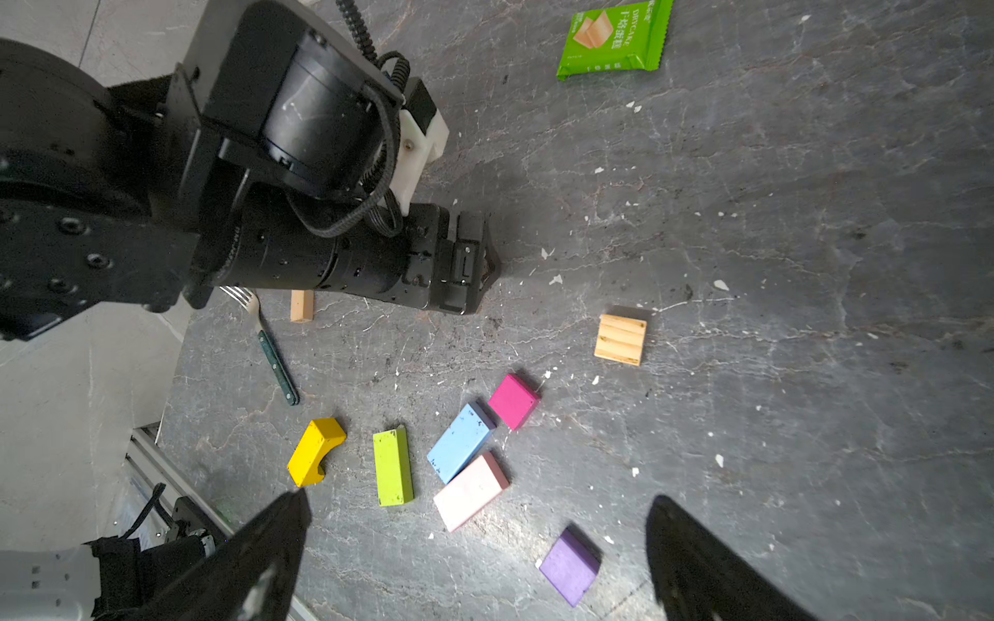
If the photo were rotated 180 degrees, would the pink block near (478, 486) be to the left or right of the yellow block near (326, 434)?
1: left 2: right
1
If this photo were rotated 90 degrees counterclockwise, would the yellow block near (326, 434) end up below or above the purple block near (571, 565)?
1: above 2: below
2
